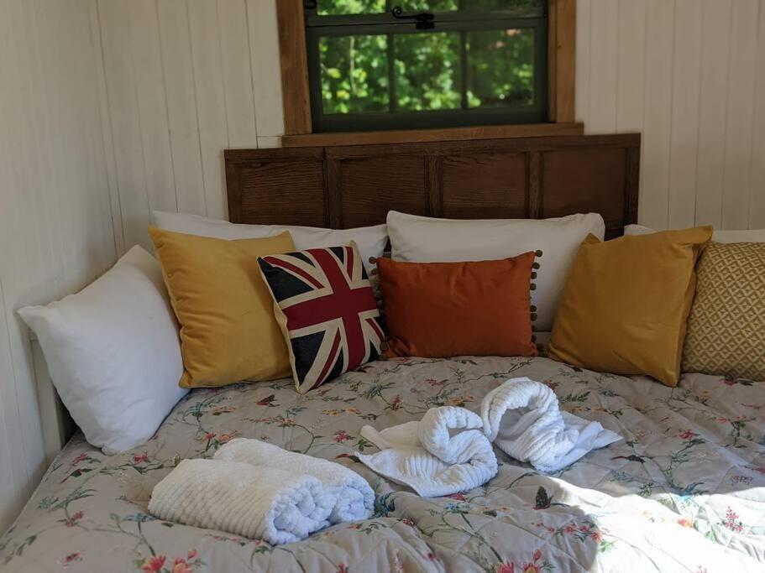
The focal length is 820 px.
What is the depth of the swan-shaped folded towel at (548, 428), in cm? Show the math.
Endpoints: (481, 404), (621, 438)
Actual size: about 33.1 cm
Size in pixels = sqrt((621 - 481)^2 + (438 - 404)^2) = 144 px
Depth = focal length * actual size / size in pixels = 820 * 33.1 / 144 = 188.5 cm
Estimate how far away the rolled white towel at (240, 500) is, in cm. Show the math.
Endpoints: (154, 487), (329, 522)
Actual size: about 33.6 cm
Size in pixels = sqrt((329 - 154)^2 + (522 - 487)^2) = 178 px
Depth = focal length * actual size / size in pixels = 820 * 33.6 / 178 = 154.8 cm
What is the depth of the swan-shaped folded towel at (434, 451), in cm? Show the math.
Endpoints: (354, 456), (482, 422)
Actual size: about 28.8 cm
Size in pixels = sqrt((482 - 354)^2 + (456 - 422)^2) = 132 px
Depth = focal length * actual size / size in pixels = 820 * 28.8 / 132 = 178.9 cm
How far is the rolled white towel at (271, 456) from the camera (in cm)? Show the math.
Endpoints: (233, 439), (372, 515)
Actual size: about 31.9 cm
Size in pixels = sqrt((372 - 233)^2 + (515 - 439)^2) = 158 px
Depth = focal length * actual size / size in pixels = 820 * 31.9 / 158 = 165.6 cm
